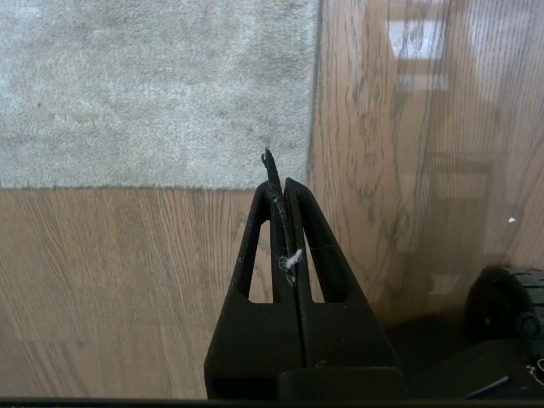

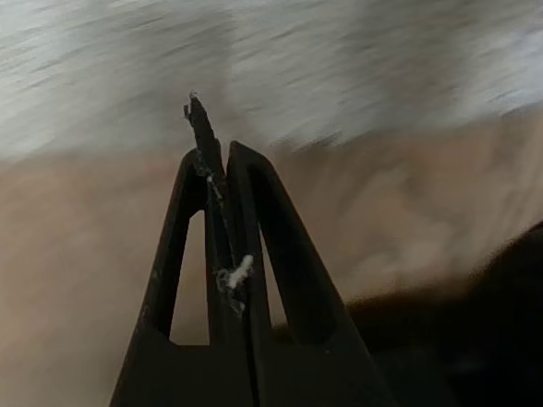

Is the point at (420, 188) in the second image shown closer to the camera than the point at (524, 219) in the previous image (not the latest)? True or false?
True
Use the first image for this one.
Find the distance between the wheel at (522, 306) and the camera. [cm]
45.7 centimeters
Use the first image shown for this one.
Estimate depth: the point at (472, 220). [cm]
52.1 centimeters
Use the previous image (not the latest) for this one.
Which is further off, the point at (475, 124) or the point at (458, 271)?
The point at (458, 271)
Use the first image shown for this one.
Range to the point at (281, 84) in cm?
42.8 centimeters
